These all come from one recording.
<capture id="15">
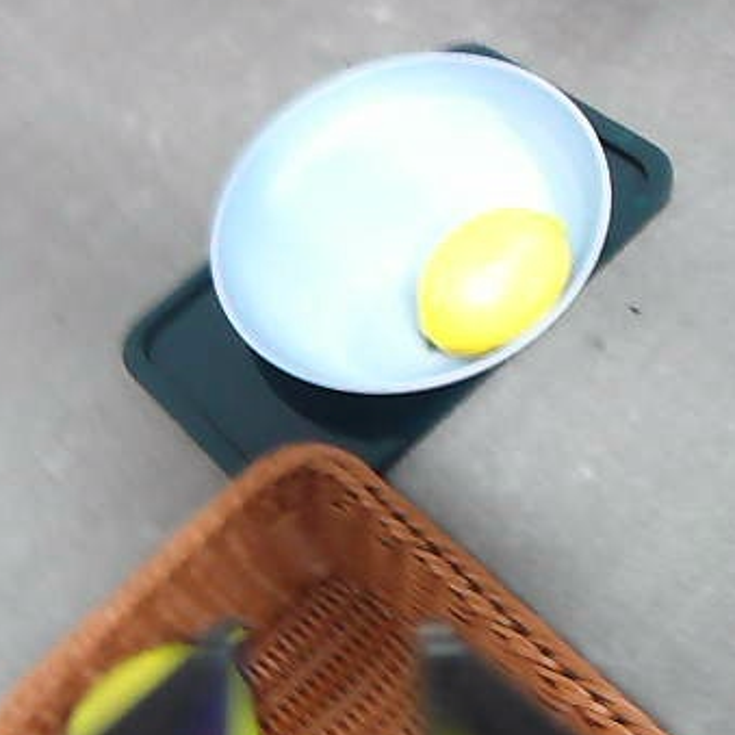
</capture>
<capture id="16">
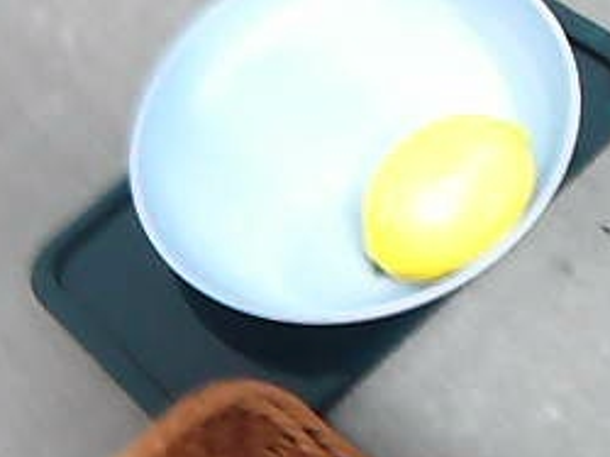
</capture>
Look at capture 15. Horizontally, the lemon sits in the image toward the right.
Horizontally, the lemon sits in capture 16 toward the right.
